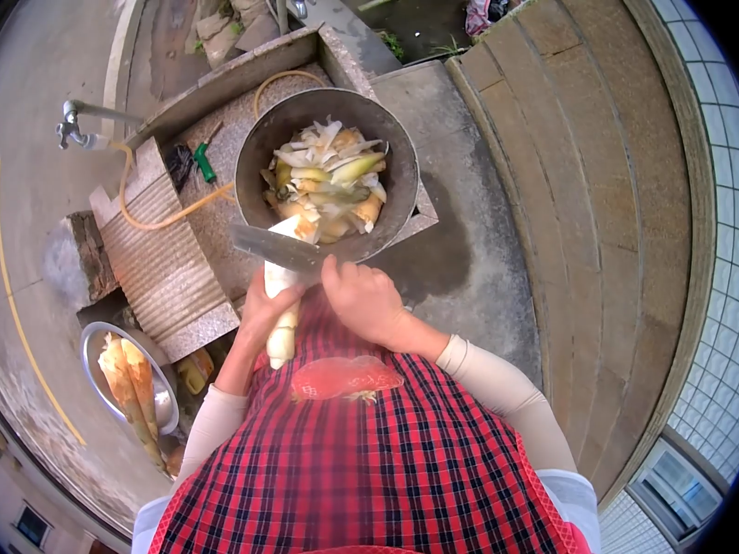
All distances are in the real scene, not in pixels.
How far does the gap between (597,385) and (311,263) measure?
1.558m

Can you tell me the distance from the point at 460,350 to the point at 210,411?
334mm

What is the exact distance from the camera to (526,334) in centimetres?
150.6

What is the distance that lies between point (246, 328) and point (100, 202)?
2.121ft

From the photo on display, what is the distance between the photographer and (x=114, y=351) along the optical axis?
48.4 centimetres

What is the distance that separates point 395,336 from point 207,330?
49.8cm

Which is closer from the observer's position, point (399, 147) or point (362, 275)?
point (362, 275)

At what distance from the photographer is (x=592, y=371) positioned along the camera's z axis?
1.071 m

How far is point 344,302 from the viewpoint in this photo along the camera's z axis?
13.05 inches

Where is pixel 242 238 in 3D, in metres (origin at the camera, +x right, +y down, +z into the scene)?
(-0.152, -0.047, 0.315)

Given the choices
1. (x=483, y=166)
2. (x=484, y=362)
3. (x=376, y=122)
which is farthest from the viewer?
(x=483, y=166)

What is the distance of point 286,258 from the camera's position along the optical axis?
335mm

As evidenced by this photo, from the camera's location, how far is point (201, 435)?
289 mm

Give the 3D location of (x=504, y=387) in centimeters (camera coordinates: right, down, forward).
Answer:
(16.8, 13.4, 30.3)

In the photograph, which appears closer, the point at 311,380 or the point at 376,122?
the point at 311,380

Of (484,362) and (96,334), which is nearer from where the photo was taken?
(484,362)

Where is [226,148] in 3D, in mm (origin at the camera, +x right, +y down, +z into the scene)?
(-398, -368, 672)

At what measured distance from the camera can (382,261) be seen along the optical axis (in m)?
1.342

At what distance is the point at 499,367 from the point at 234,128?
0.839 meters

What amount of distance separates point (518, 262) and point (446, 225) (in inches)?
20.33

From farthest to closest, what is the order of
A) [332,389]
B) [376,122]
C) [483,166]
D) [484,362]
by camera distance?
1. [483,166]
2. [376,122]
3. [484,362]
4. [332,389]

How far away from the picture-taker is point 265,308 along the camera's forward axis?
348 millimetres

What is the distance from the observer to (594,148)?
0.670 metres
